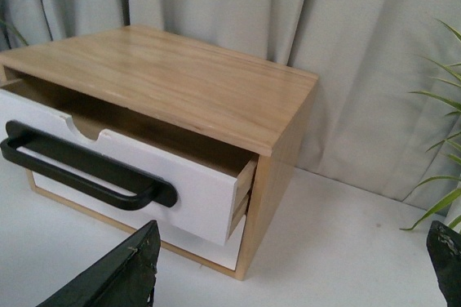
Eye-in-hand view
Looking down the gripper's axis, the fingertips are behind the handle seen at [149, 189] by 6.4 in.
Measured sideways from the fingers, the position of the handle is 4.3 in to the left.
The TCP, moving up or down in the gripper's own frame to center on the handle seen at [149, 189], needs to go 4.0 in down.
